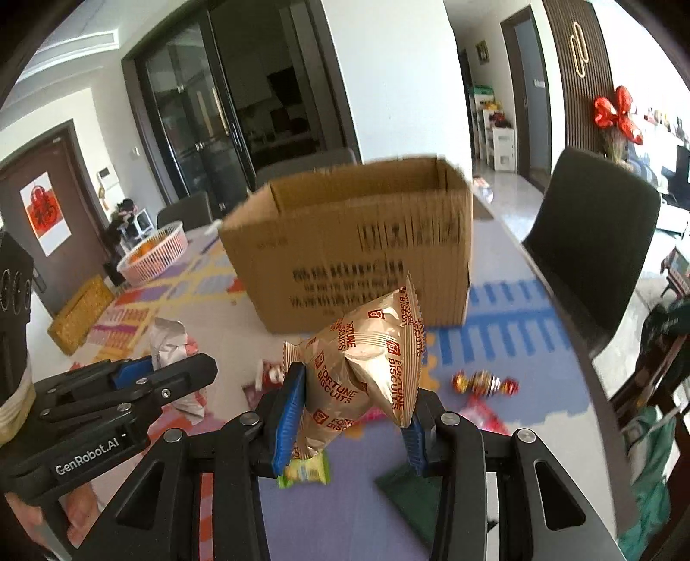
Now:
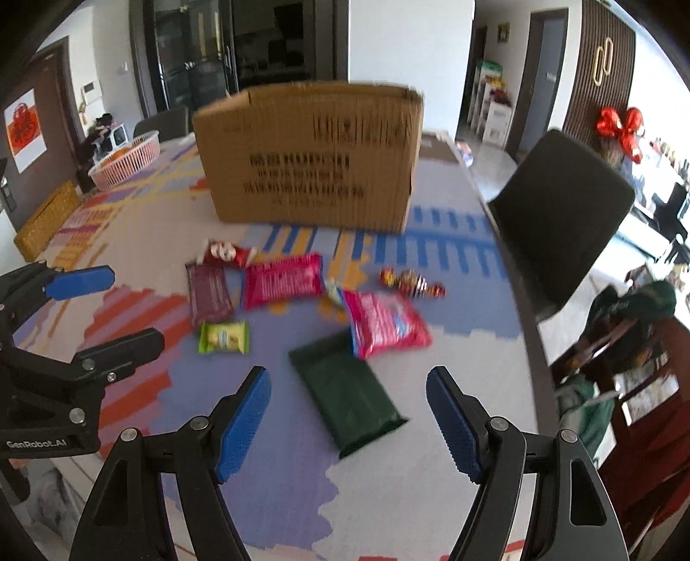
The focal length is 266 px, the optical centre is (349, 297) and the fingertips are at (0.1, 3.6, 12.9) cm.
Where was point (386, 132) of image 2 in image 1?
[438, 230]
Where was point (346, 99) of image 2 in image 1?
[389, 199]
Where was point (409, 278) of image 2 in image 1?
[482, 381]
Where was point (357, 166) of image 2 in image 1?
[411, 270]
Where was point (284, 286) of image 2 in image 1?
[356, 408]
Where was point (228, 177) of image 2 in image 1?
[271, 292]
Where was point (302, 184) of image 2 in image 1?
[355, 294]
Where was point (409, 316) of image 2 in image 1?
[490, 425]
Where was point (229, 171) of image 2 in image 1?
[270, 285]
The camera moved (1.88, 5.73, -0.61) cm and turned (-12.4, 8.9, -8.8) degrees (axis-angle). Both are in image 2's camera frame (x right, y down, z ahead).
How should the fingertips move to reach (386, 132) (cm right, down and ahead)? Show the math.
Match in image 1: (438, 230)
Lens distortion: too large to triangulate
Depth by eye: about 19.7 cm
Right of the camera: about 3.2 cm
Down from the camera: about -14.3 cm
From the fingertips = (right, down, depth) - fingertips = (3.2, -14.3, 19.7) - (0.1, 3.6, 12.9) = (3.1, -17.9, 6.8) cm
Is that point where the fingertips would close? no
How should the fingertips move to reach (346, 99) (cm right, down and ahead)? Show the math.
Match in image 1: (389, 199)
Lens distortion: too large to triangulate
Depth by eye: about 17.7 cm
Right of the camera: about -0.2 cm
Down from the camera: about -16.5 cm
From the fingertips = (right, down, depth) - fingertips = (-0.2, -16.5, 17.7) - (0.1, 3.6, 12.9) = (-0.3, -20.1, 4.8) cm
Is that point where the fingertips would close? no
